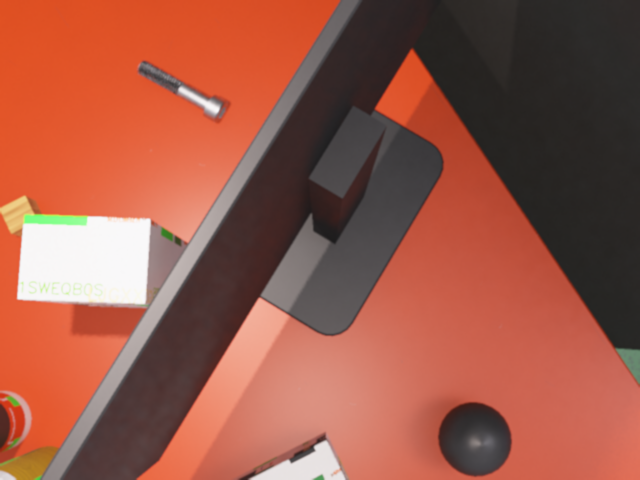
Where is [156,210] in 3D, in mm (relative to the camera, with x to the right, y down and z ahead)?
(-163, -29, 766)

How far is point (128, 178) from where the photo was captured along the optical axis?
0.769m

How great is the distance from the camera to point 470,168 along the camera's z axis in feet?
2.526

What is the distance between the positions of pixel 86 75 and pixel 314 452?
43.7 cm

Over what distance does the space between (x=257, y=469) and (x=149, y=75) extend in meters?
0.397

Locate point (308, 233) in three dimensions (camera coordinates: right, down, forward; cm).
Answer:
(-1.1, -0.6, 75.3)

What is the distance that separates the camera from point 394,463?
73.7 centimetres

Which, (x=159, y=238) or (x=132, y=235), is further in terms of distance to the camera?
(x=159, y=238)

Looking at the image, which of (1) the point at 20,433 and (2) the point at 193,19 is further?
(2) the point at 193,19

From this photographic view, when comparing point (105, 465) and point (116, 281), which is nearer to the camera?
point (105, 465)

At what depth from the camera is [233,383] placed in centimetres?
74.6

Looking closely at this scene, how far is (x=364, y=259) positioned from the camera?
2.460 ft

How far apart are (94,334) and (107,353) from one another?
0.075ft

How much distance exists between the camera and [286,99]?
32.2cm

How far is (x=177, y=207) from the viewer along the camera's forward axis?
2.513ft

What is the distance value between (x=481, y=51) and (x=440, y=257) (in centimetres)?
46.3

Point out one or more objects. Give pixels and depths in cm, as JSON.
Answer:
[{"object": "box", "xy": [95, 260], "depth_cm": 57.4}, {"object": "monitor", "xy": [262, 232], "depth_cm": 44.0}]

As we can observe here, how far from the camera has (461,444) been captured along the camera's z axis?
679 mm
